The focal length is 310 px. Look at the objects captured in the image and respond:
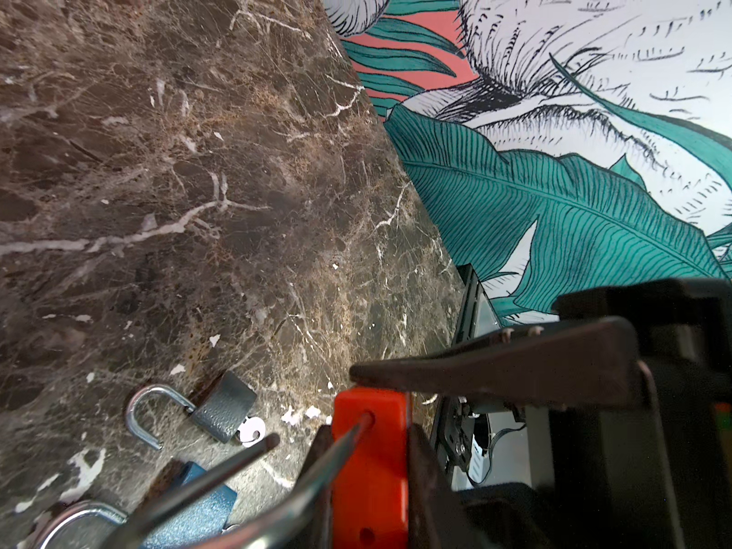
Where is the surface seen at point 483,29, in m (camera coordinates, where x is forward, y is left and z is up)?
(0.503, -0.198, 0.385)

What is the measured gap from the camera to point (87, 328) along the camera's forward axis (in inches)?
6.49

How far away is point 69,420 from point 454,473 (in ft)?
1.27

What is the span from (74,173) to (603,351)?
0.26 m

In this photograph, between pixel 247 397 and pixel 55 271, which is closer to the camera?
pixel 55 271

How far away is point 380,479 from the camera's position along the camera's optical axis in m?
0.07

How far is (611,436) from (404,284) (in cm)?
35.7

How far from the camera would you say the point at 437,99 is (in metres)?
0.58

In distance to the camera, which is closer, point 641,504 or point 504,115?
point 641,504

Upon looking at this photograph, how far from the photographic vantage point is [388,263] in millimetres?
425

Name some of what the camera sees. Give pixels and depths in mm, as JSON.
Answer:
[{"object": "grey-blue padlock", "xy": [224, 408], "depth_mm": 195}, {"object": "red padlock", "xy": [369, 465], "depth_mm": 78}]

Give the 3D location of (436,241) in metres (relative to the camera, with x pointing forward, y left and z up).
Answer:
(0.591, -0.135, 0.061)

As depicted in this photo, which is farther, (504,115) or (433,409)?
(504,115)

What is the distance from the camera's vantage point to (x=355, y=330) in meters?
0.33

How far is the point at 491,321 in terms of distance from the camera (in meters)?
0.69

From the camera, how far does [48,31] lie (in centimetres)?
18.8

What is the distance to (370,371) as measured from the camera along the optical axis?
0.326 ft

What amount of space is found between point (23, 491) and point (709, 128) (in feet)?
2.60
